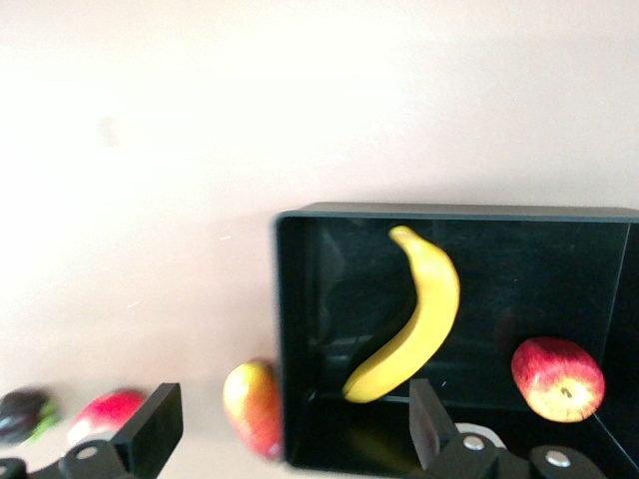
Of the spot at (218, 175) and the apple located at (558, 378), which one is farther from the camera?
The spot at (218, 175).
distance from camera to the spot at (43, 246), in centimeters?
43.8 centimeters.
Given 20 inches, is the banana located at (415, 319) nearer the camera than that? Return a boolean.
True
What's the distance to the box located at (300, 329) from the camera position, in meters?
0.376 meters.
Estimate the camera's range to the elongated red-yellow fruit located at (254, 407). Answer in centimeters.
40.2 centimeters.
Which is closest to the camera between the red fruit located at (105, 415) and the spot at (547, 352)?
The spot at (547, 352).
